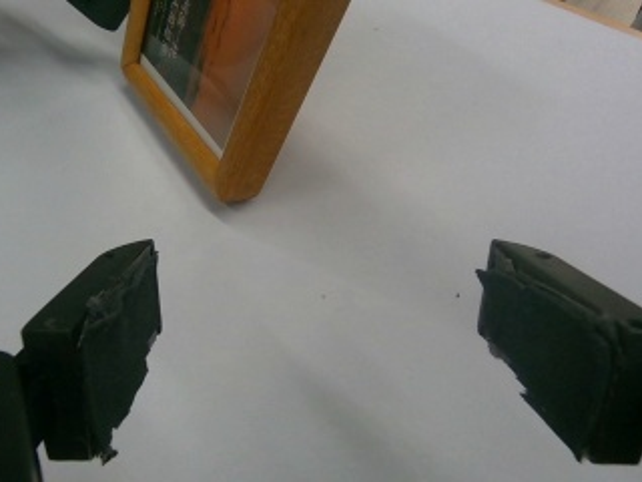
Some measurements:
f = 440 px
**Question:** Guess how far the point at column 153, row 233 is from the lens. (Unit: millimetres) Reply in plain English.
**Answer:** From the viewpoint of this photo, the point at column 153, row 233 is 190 mm away.

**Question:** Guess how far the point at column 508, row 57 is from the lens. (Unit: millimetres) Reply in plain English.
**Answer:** From the viewpoint of this photo, the point at column 508, row 57 is 301 mm away.

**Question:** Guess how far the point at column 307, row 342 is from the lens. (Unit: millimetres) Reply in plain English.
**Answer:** From the viewpoint of this photo, the point at column 307, row 342 is 169 mm away.

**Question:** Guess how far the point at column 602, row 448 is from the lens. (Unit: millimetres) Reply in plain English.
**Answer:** From the viewpoint of this photo, the point at column 602, row 448 is 73 mm away.

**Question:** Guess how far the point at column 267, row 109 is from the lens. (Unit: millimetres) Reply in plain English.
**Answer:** From the viewpoint of this photo, the point at column 267, row 109 is 171 mm away.

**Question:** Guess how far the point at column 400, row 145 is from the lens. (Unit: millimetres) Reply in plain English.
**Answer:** From the viewpoint of this photo, the point at column 400, row 145 is 241 mm away.

